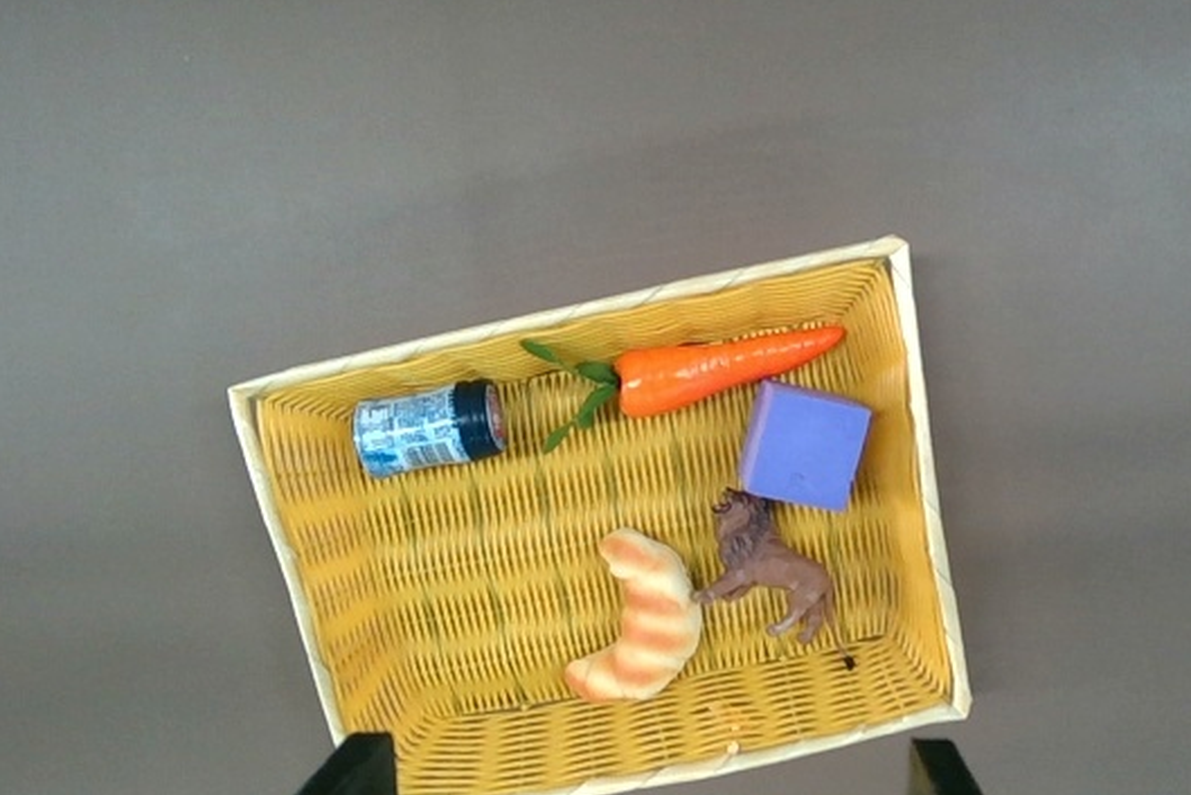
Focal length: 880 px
For the brown basket, the width is 39 centimetres.
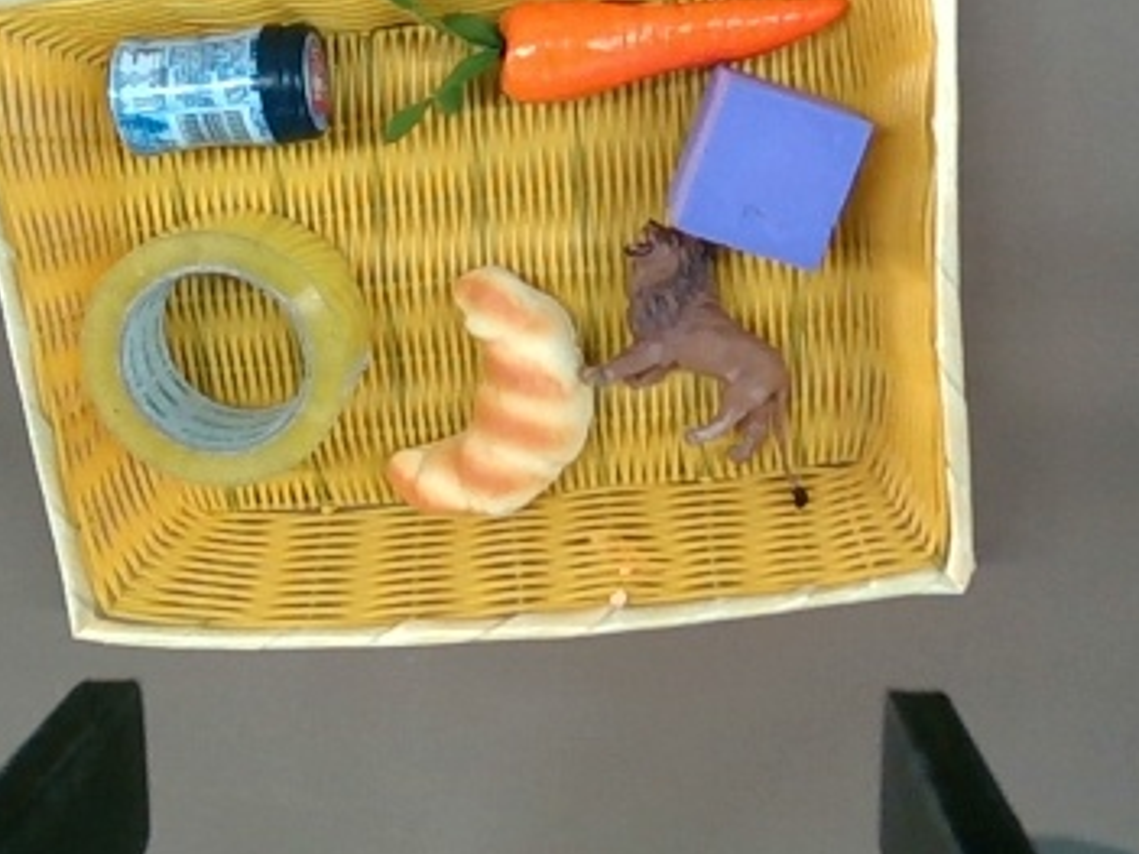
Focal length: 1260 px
For the tape, the width is 12 centimetres.
